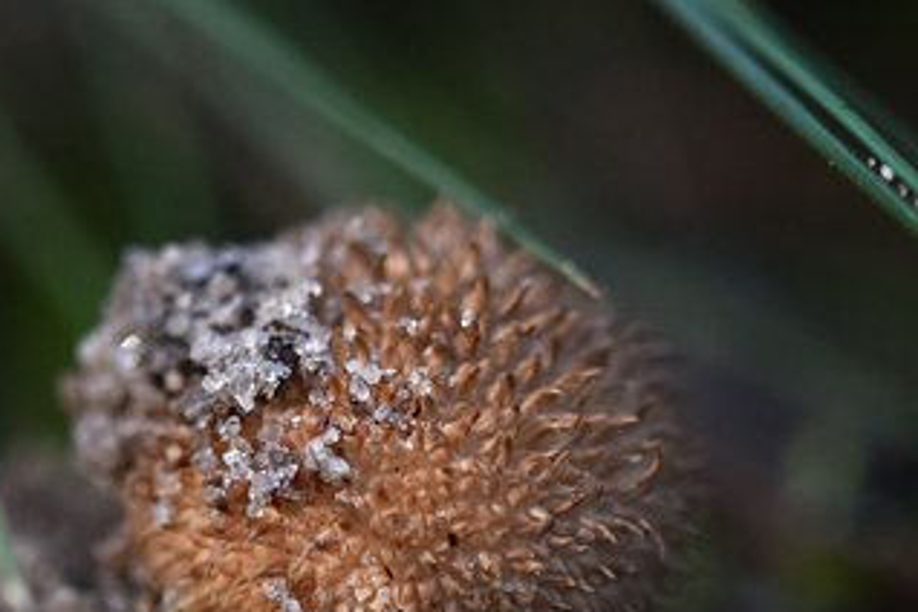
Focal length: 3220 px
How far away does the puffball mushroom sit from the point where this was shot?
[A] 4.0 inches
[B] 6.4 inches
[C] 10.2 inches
A
